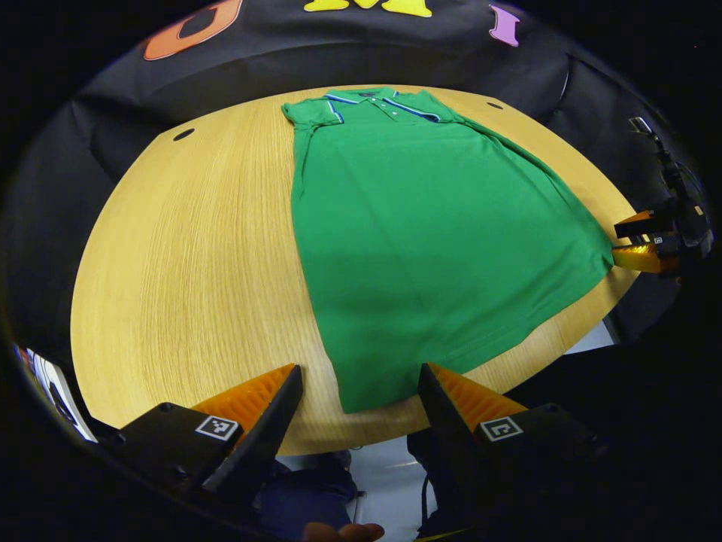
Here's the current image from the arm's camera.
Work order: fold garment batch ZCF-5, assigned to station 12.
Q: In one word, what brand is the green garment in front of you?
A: Unknown
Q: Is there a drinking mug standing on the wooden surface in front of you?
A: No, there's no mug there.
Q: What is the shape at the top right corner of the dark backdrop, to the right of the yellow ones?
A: A purple letter I
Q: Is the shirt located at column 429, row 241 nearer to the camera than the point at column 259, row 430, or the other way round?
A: The point at column 259, row 430.
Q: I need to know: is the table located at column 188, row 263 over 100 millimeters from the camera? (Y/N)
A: Y.
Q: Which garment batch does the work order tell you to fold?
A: Batch ZCF-5
